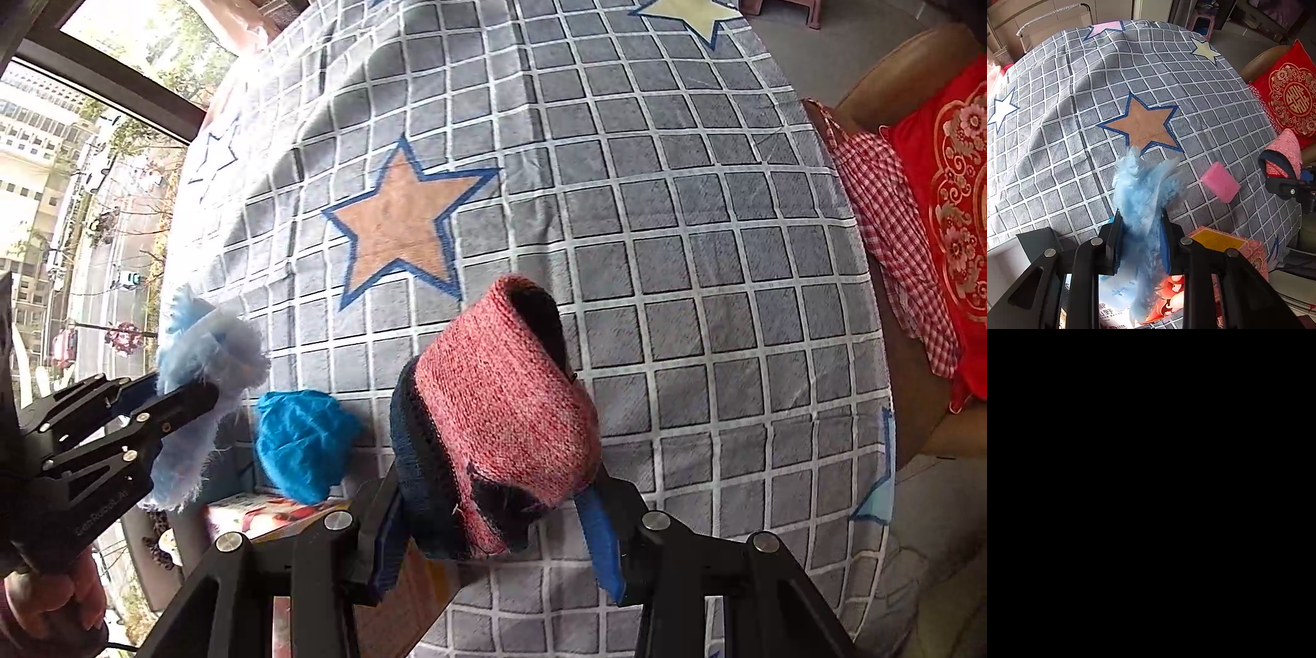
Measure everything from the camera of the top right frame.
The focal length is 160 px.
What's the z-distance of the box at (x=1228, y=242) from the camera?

14.8 cm

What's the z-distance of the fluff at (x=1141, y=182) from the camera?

10.8 cm

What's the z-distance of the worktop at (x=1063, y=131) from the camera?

25.7 cm

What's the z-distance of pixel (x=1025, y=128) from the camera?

24.3 cm

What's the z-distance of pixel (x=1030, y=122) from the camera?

24.9 cm

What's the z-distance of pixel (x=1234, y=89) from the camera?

35.2 cm

